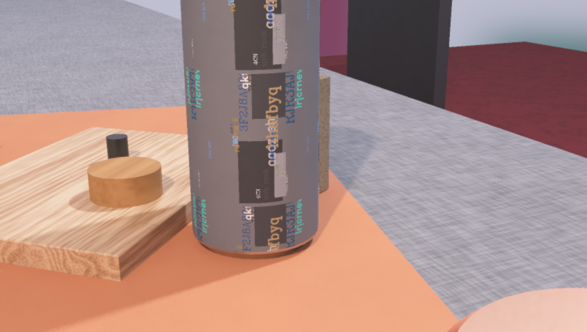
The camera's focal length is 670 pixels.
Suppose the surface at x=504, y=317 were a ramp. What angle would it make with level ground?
Roughly 0 degrees.
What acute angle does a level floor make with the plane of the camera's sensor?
Roughly 72 degrees.
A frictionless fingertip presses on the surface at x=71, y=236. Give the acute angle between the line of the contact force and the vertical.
Roughly 0 degrees.
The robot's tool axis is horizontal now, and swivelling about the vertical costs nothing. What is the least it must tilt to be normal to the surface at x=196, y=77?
Roughly 0 degrees.
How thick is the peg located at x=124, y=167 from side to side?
Roughly 1.3 inches.
